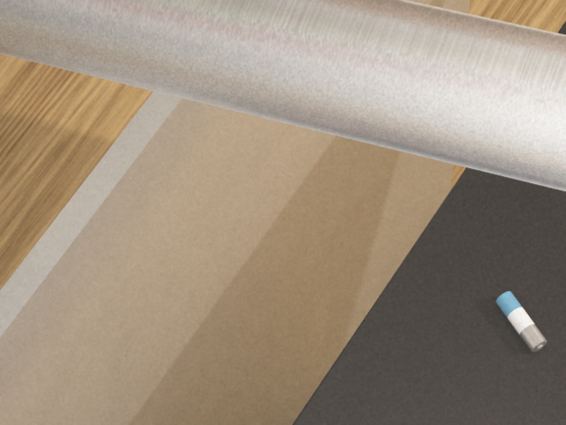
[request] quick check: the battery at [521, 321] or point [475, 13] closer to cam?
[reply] battery at [521, 321]
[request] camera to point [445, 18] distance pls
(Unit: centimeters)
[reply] 96.9
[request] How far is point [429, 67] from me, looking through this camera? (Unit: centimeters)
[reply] 95.3
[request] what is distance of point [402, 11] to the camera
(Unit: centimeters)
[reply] 97.3
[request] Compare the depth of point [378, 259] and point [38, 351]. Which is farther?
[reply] point [378, 259]
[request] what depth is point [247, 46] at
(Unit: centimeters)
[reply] 98.1
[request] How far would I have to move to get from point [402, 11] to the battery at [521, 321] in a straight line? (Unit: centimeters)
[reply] 62.9
